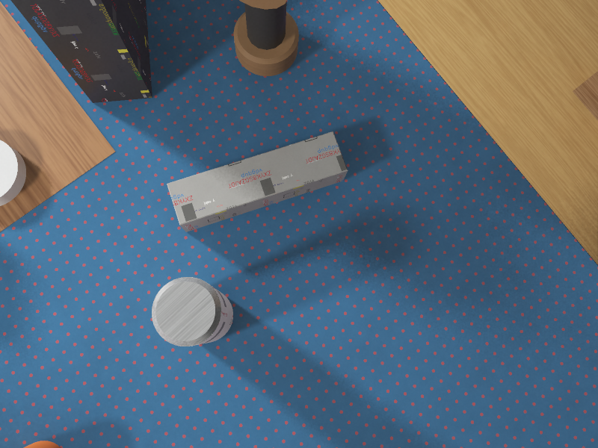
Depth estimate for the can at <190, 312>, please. about 407 mm
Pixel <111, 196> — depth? about 558 mm
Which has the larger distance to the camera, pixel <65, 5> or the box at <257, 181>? the box at <257, 181>
